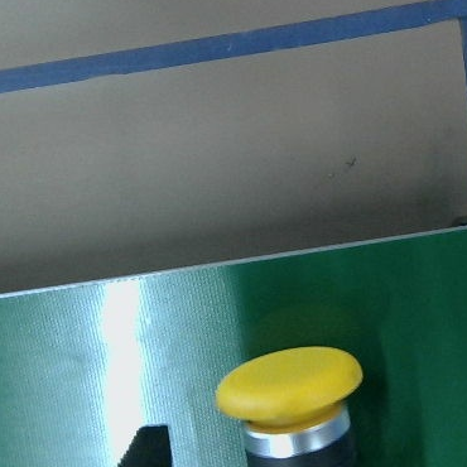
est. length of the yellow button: 4.1 cm
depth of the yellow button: 15.6 cm
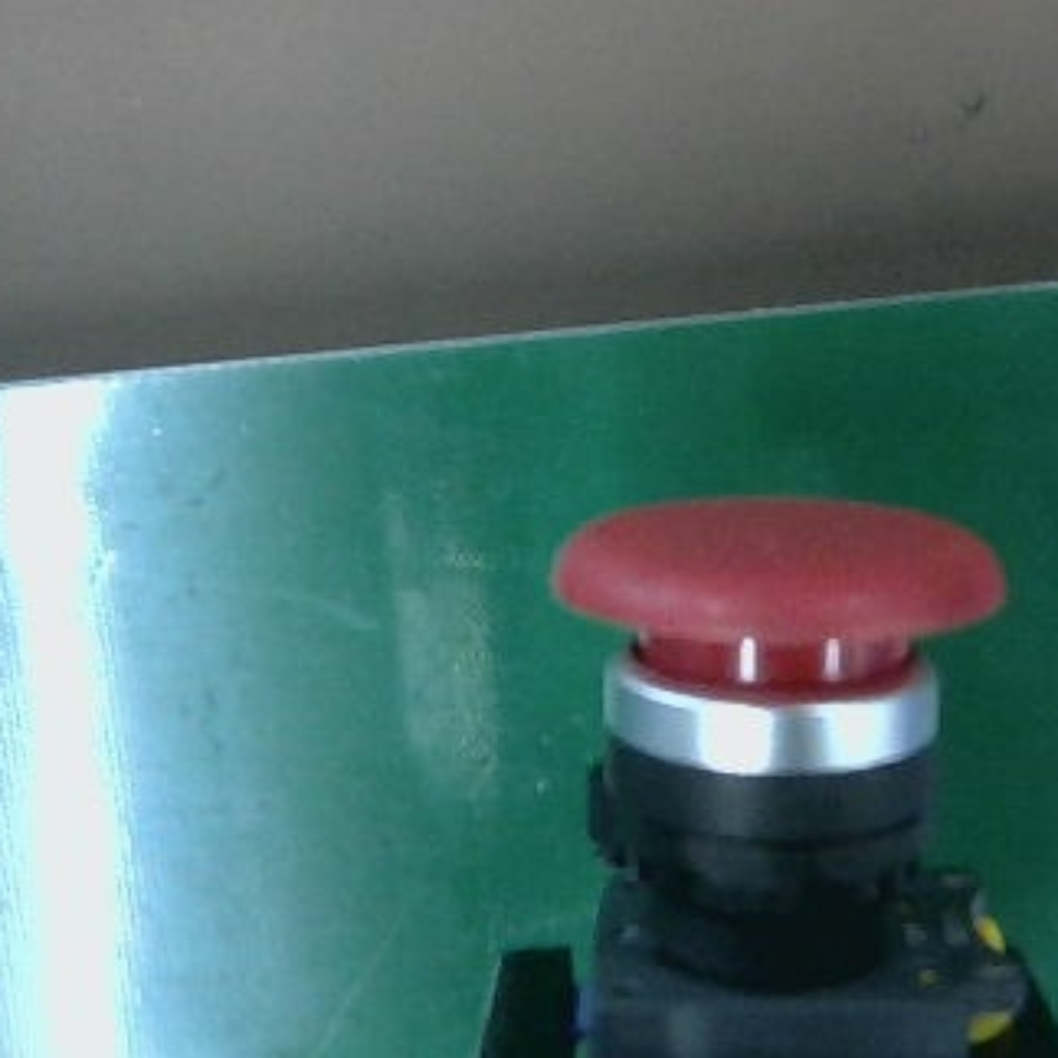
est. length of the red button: 4.3 cm
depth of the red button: 13.6 cm
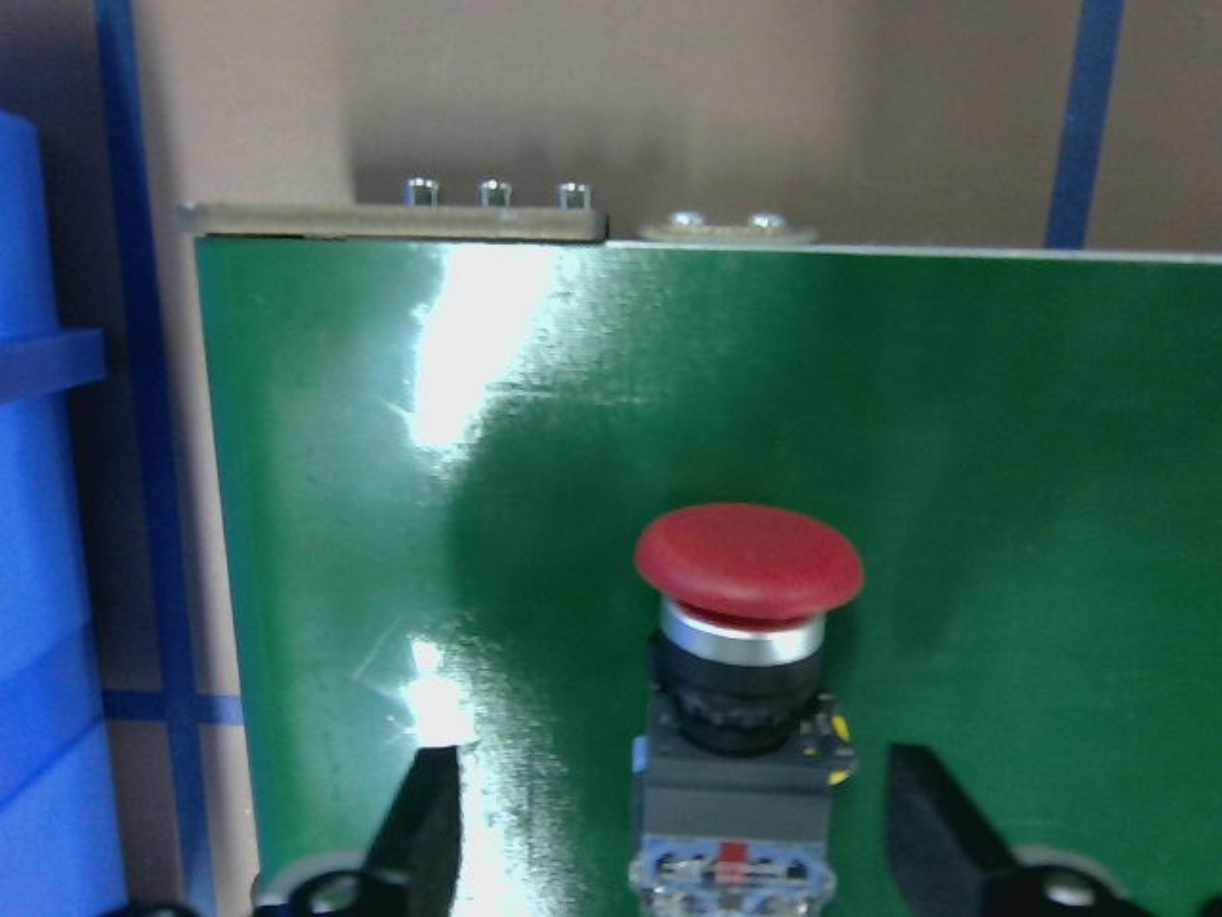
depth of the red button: 16.3 cm
